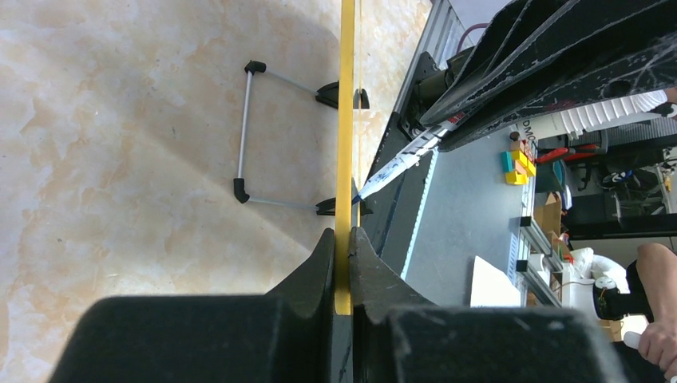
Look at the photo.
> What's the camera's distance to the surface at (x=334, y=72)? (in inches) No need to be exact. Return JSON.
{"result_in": 19}
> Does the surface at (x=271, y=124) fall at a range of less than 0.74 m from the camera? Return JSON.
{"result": true}
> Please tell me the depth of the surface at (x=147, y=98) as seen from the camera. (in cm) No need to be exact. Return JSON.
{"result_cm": 30}
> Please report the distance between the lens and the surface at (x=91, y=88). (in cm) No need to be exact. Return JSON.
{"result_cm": 27}
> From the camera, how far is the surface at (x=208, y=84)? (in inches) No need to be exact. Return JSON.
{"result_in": 13}
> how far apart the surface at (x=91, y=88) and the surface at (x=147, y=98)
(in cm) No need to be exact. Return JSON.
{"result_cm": 4}
